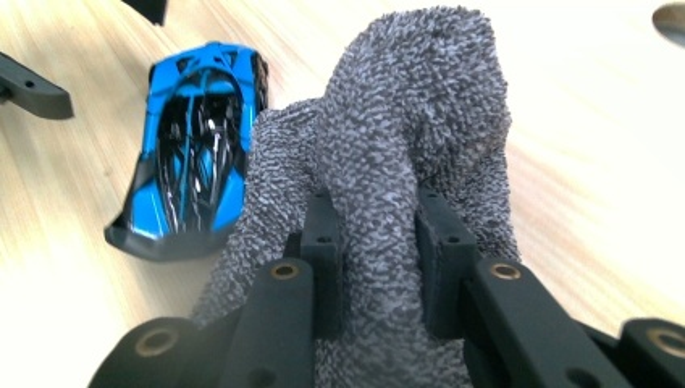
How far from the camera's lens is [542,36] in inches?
9.39

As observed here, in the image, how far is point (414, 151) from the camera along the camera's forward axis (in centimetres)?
8.4

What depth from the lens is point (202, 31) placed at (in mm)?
259

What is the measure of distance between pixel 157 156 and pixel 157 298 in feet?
0.233

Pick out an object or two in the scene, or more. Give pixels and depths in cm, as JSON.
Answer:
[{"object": "car", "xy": [194, 152], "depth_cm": 17.4}, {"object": "cloth", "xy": [404, 122], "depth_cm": 8.0}]

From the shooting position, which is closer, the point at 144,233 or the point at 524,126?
the point at 144,233

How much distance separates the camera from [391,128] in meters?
0.077

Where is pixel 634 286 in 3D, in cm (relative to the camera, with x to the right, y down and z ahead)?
(13.7, 4.4, 16.3)

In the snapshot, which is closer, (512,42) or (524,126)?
(524,126)

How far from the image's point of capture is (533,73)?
0.224 meters

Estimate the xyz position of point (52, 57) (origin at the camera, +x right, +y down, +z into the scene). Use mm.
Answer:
(-211, -99, 254)

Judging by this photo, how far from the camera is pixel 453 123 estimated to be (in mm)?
83

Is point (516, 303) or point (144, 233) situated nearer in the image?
point (516, 303)

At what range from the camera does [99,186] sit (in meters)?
0.203

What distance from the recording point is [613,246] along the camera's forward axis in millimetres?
172

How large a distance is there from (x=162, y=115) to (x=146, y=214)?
0.059 m

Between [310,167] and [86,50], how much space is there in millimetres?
260

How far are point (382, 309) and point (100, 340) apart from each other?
16.2cm
